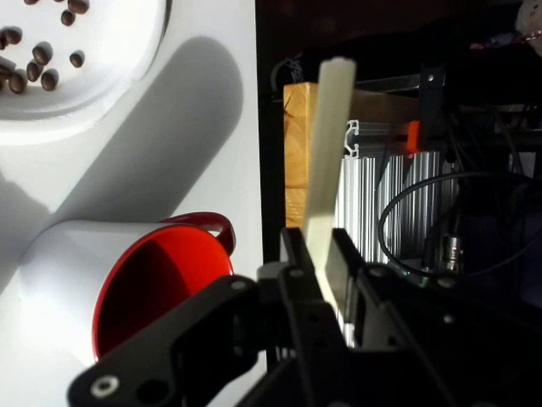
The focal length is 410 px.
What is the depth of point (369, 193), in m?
0.433
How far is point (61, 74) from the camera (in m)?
0.264
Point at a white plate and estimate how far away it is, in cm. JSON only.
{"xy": [7, 127], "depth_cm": 22.3}
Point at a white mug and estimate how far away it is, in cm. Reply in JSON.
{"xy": [80, 262], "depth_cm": 20.8}
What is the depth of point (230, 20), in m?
0.373
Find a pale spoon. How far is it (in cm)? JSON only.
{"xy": [331, 124], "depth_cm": 14.4}
